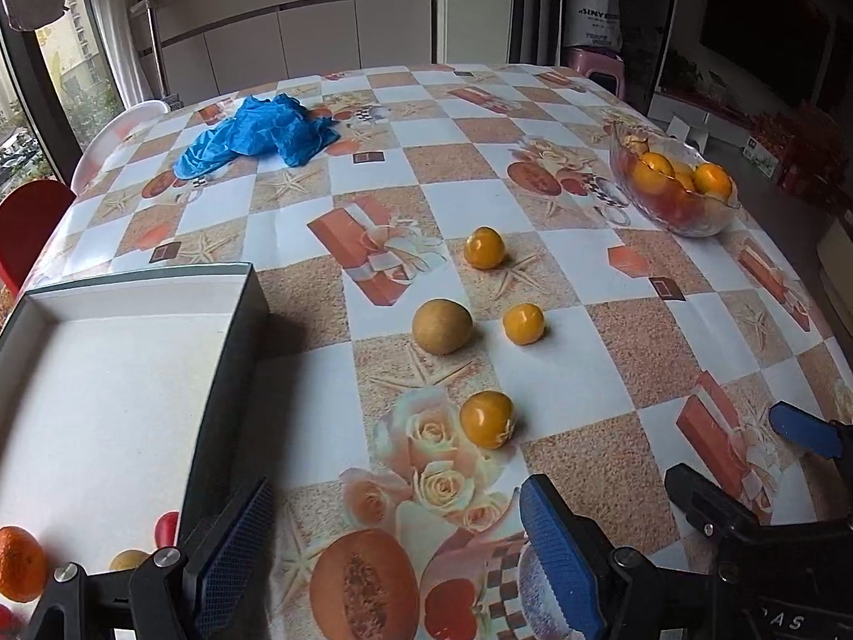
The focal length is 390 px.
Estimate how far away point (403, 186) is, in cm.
25.5
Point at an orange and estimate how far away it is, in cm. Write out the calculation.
Pixel: (485, 412)
Edge pixels: (487, 391), (487, 448)
Apparent span = 448 - 391 = 57 px
Physical span ≈ 2.2 cm
Distance from the camera = focal length × physical span / apparent span = 390 × 2.2 / 57 = 15.1 cm
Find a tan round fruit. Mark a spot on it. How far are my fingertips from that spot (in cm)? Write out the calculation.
Where the fingertips would meet: at (397, 477), depth ≈ 13.1 cm
Tan round fruit: at (444, 325), depth ≈ 16.5 cm
Ahead = object depth - fingertip depth = 16.5 - 13.1 = 3.4 cm
Right of the fingertips ≈ 2.0 cm
Down from the fingertips ≈ -5.7 cm
Distance = √(ahead² + right² + down²) = √(3.4² + 2.0² + (-5.7)²) = 6.9 cm
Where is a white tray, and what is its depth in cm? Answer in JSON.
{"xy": [103, 418], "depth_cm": 16.4}
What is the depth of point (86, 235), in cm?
26.0
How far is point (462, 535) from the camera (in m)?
0.140
